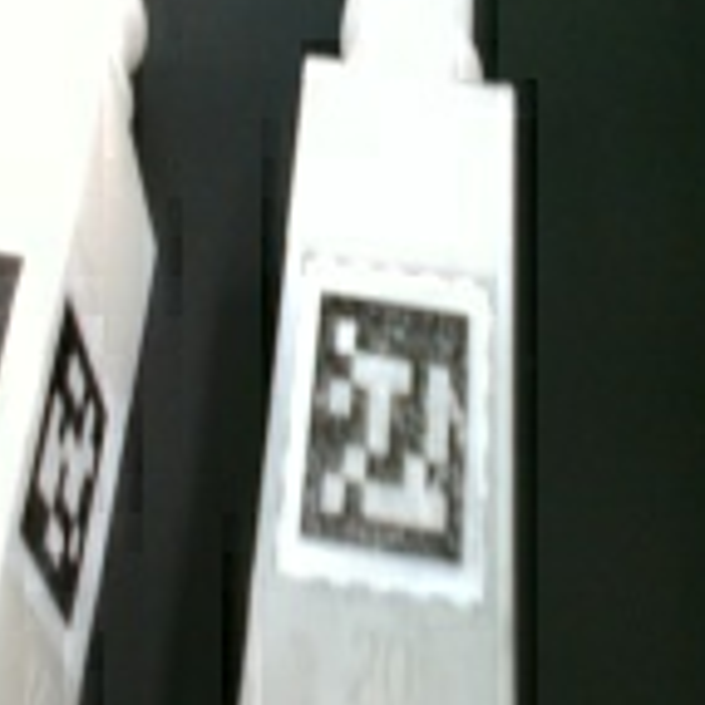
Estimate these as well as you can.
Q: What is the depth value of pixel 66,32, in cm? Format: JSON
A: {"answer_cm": 10.7}
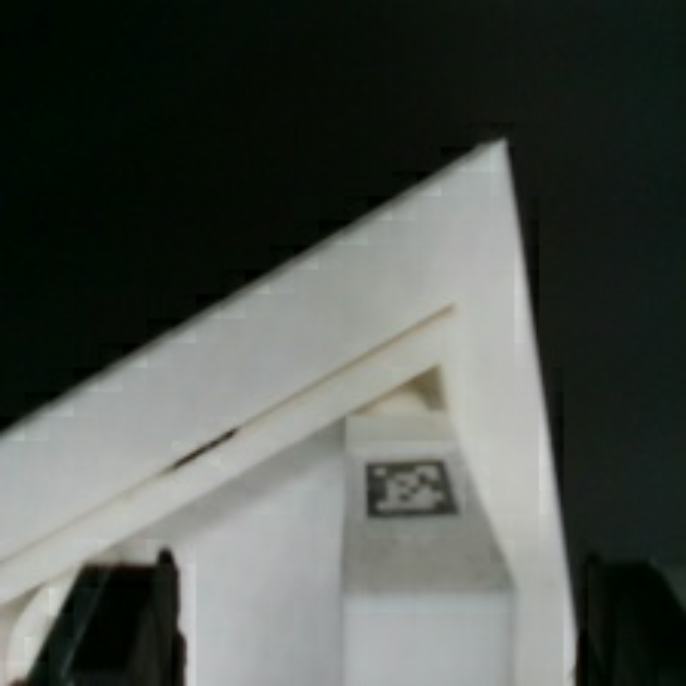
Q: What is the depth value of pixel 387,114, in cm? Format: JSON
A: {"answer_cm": 15.8}
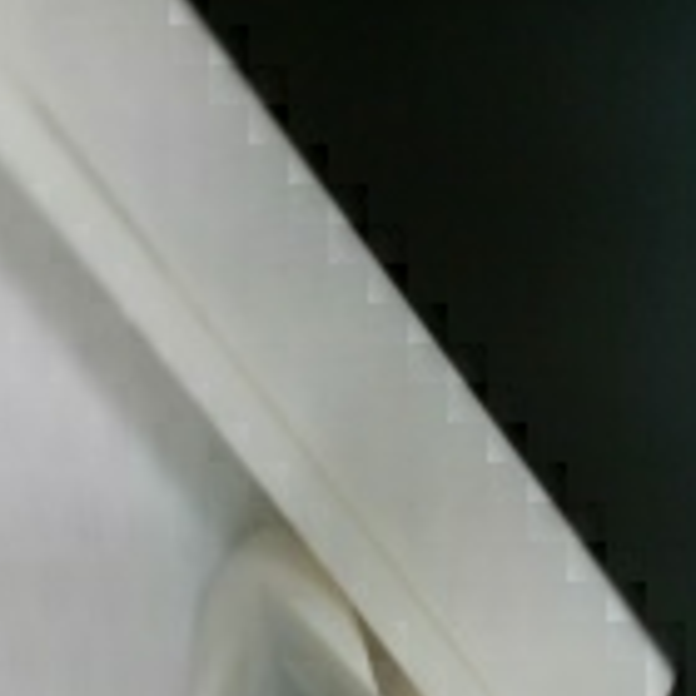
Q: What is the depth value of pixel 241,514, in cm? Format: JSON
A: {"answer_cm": 14.8}
